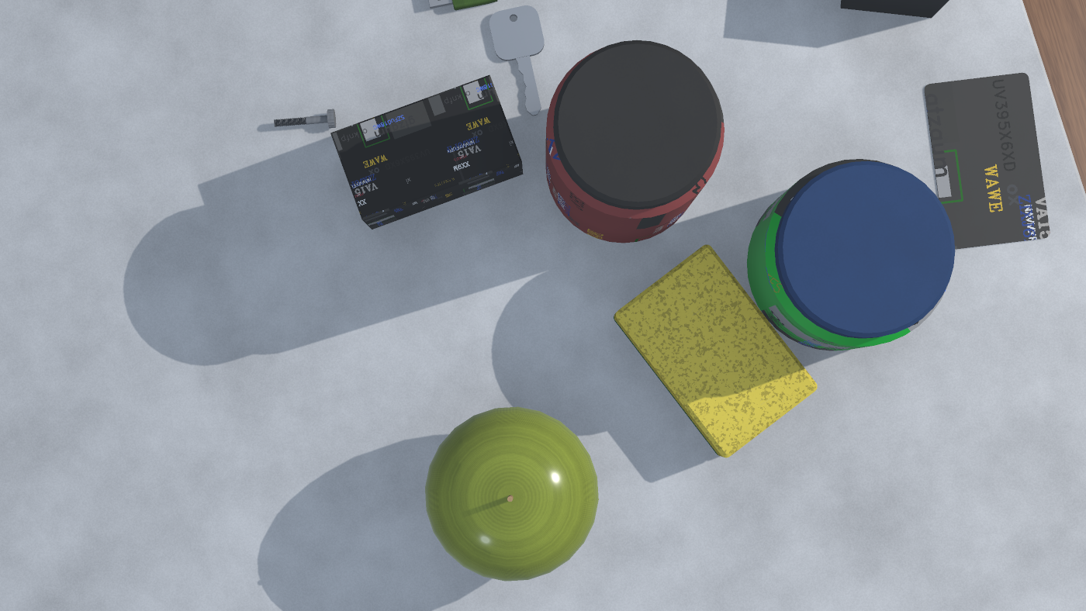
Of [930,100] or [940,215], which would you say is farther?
[930,100]

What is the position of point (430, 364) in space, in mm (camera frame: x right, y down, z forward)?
(-57, 30, 885)

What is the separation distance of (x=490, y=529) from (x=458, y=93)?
210mm

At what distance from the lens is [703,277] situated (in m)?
0.859

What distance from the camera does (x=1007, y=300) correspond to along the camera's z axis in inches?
34.92

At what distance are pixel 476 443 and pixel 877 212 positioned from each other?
0.214 m

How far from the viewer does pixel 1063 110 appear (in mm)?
1685

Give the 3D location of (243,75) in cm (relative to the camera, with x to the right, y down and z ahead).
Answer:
(-15.4, -11.8, 89.3)

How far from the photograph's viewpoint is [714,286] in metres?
0.858

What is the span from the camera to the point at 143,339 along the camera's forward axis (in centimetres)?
88.6

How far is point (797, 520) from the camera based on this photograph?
88.1 cm

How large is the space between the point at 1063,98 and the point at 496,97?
39.39 inches

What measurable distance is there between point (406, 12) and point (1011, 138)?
0.317 m

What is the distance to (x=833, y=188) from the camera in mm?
791

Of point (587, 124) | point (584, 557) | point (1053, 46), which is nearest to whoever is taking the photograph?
point (587, 124)

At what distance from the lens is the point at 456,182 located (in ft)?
2.755

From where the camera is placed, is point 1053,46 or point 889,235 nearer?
point 889,235
